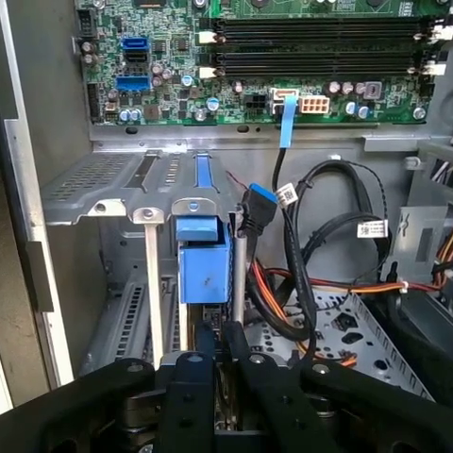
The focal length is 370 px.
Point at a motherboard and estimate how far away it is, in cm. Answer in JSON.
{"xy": [166, 61], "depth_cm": 25.9}
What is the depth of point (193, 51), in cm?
25.7
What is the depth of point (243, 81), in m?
0.261
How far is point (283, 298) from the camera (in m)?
0.321
